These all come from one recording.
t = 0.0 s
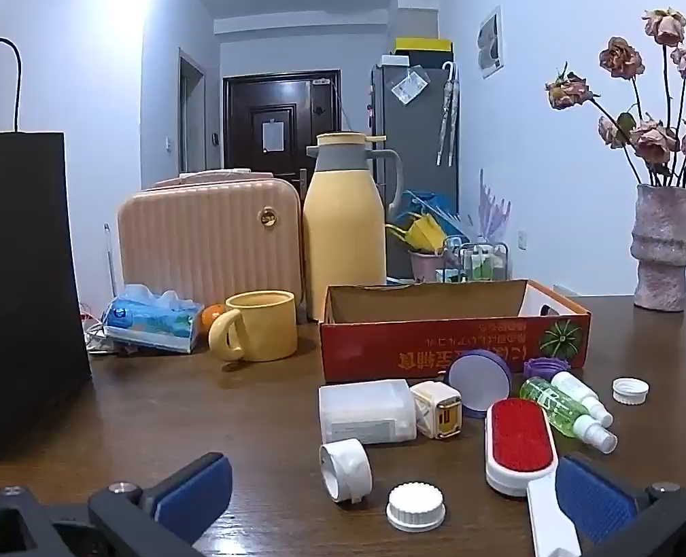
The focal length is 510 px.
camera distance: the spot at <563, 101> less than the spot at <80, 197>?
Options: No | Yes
Yes
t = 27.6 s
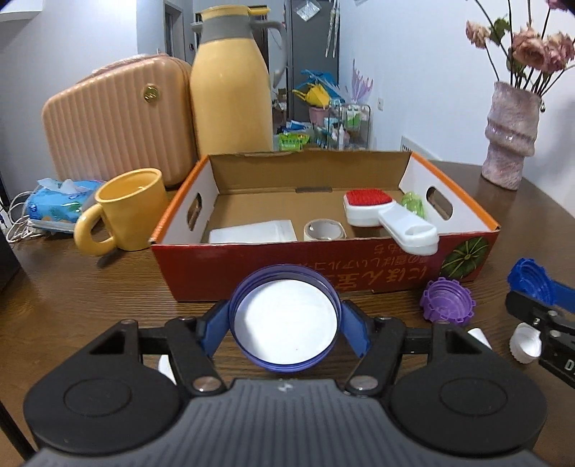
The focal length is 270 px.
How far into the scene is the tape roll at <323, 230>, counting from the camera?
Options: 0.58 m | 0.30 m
0.30 m
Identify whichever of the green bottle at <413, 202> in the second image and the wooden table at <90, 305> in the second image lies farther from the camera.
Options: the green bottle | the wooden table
the green bottle
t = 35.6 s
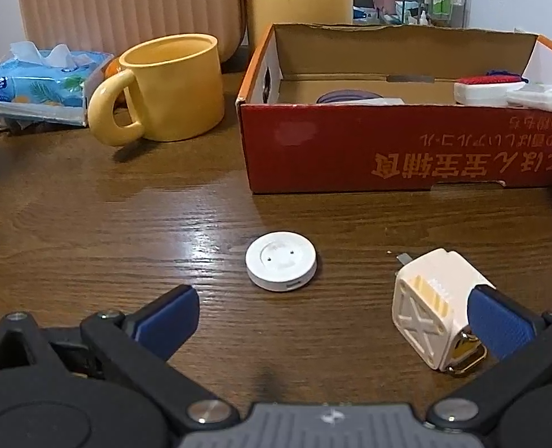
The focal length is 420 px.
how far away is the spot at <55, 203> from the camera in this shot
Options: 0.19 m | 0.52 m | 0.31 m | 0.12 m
0.31 m
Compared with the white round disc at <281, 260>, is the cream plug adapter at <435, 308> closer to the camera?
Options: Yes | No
Yes
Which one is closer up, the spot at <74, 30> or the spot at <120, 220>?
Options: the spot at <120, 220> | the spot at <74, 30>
the spot at <120, 220>
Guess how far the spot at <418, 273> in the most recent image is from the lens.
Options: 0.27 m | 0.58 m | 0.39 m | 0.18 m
0.18 m
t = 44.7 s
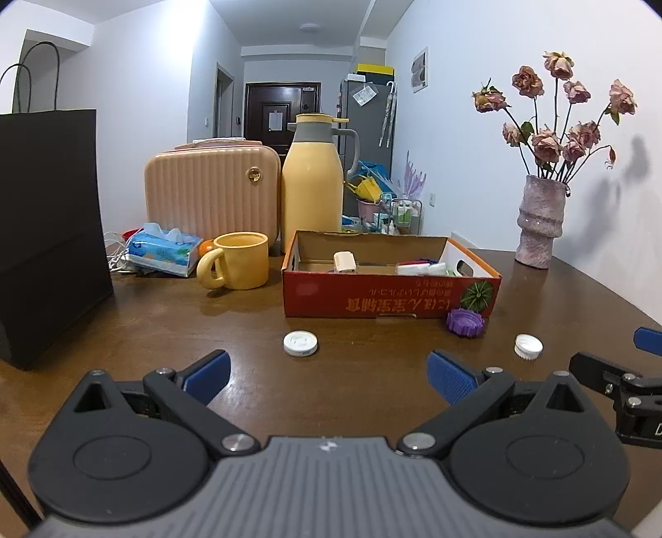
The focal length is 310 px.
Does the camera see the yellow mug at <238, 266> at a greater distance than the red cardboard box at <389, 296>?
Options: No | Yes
Yes
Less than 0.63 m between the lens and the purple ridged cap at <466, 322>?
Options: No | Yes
Yes
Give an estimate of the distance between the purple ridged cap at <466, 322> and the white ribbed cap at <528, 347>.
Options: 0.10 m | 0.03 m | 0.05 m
0.10 m
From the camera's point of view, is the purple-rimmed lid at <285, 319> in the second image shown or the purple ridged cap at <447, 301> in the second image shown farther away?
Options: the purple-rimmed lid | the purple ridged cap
the purple ridged cap
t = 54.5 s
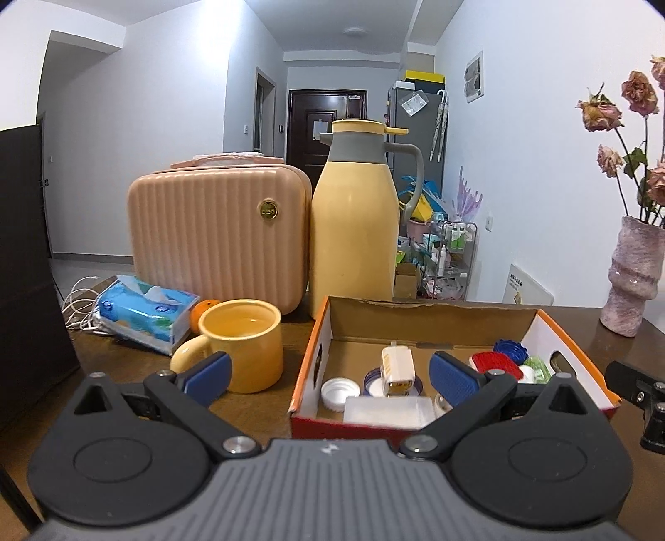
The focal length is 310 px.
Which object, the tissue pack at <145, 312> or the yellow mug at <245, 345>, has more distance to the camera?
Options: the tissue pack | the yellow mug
the tissue pack
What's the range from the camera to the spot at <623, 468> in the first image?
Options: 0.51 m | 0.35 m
0.35 m
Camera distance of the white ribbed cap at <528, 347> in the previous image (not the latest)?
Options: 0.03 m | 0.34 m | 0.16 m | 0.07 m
0.34 m
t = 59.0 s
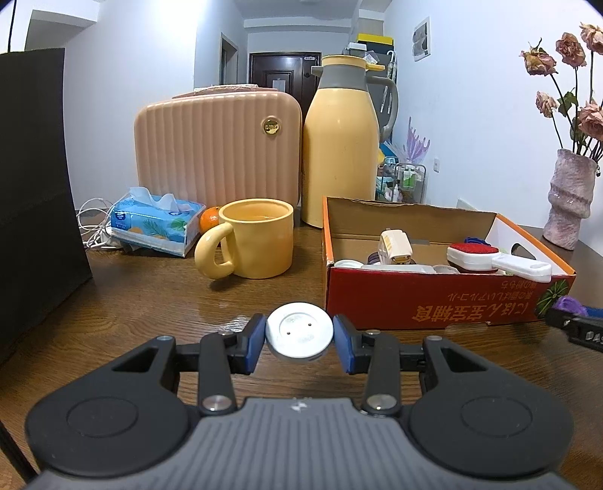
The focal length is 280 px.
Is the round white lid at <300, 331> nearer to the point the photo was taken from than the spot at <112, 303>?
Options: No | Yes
Yes
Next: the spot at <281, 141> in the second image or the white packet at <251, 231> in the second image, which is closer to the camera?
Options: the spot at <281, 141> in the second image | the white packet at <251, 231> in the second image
the white packet at <251, 231> in the second image
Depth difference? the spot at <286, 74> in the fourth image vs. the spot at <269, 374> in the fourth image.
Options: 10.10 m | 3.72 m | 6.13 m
3.72 m
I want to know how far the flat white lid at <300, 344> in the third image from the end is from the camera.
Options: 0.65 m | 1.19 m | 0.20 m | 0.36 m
0.36 m
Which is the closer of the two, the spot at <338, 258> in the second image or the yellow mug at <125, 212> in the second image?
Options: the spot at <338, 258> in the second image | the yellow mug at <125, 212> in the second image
the spot at <338, 258> in the second image
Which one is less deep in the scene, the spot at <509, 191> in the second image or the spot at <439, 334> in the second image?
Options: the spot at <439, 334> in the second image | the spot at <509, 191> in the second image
the spot at <439, 334> in the second image
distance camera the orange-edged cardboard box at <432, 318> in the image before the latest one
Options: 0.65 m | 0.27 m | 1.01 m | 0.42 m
0.42 m
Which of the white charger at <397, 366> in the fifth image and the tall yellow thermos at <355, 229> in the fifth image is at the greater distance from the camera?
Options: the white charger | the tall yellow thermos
the tall yellow thermos
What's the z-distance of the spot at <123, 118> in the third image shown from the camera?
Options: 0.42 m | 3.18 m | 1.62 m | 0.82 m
0.42 m
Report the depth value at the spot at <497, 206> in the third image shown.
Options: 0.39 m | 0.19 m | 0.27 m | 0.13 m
0.27 m
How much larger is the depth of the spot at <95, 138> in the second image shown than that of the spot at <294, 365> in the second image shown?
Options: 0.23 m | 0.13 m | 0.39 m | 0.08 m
0.23 m
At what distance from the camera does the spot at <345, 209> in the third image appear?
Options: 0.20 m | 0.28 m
0.28 m
